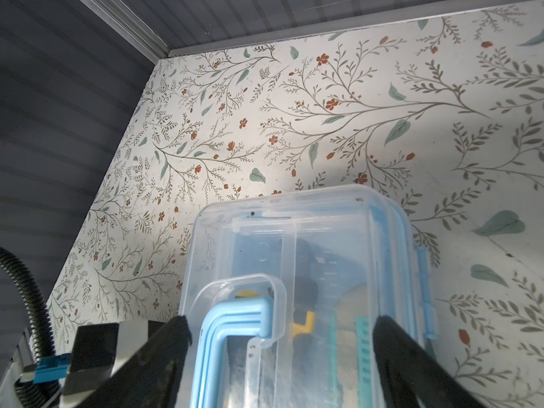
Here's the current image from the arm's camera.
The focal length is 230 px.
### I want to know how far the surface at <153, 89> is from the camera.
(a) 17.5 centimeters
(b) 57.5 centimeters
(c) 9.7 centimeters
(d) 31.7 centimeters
(b) 57.5 centimeters

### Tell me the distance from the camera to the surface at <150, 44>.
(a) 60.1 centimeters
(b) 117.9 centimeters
(a) 60.1 centimeters

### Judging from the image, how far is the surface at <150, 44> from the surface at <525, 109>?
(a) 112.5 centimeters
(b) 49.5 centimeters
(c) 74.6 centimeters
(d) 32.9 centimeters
(c) 74.6 centimeters

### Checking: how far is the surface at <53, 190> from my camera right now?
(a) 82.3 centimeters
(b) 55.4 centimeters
(b) 55.4 centimeters

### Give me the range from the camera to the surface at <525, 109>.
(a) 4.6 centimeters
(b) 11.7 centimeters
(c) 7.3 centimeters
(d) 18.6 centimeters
(d) 18.6 centimeters

